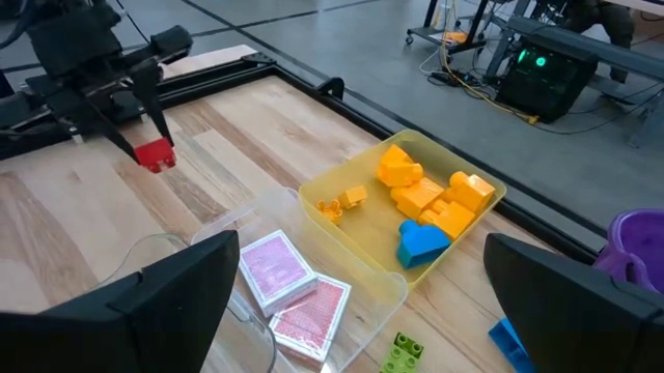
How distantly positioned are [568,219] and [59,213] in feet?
7.112

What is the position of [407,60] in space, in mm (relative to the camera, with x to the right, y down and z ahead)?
(701, -1193, 3152)

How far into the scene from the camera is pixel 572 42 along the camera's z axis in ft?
7.796

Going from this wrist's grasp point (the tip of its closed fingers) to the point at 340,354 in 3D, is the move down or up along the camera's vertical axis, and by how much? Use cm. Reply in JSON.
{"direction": "down", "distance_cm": 15.9}

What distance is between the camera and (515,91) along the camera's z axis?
265.7 centimetres

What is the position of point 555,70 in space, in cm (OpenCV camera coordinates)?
(162.0, -84.9, 242.7)

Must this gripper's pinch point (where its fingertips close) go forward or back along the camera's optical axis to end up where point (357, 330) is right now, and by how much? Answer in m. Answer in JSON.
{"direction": "forward", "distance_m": 0.268}

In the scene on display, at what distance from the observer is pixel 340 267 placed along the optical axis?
0.427 m

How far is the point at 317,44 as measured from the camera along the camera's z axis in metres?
3.211

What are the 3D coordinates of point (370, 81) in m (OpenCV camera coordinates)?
(0.316, -0.874, 2.765)

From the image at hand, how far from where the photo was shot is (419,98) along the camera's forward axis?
2.652 meters

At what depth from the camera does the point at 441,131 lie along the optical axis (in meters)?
2.348

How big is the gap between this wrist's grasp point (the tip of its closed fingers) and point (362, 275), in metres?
0.299

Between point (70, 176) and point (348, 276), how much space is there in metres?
0.428

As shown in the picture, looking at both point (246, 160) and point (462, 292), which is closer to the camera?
point (462, 292)

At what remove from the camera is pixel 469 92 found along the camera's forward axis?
2827 millimetres

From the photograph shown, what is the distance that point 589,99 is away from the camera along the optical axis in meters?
3.001

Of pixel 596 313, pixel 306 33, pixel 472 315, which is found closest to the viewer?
pixel 596 313

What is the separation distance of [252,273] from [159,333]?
323 mm

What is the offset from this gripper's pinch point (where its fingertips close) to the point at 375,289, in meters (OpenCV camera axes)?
(0.039, 0.100, 0.284)

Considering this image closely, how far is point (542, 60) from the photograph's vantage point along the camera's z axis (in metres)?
2.464

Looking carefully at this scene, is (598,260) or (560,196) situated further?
(560,196)

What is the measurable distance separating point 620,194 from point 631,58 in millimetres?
962

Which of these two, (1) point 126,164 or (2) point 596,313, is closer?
(2) point 596,313

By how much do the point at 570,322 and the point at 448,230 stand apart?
403mm

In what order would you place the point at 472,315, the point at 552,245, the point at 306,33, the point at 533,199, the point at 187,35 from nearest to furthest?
the point at 187,35, the point at 472,315, the point at 552,245, the point at 533,199, the point at 306,33

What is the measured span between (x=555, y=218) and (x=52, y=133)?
2.124m
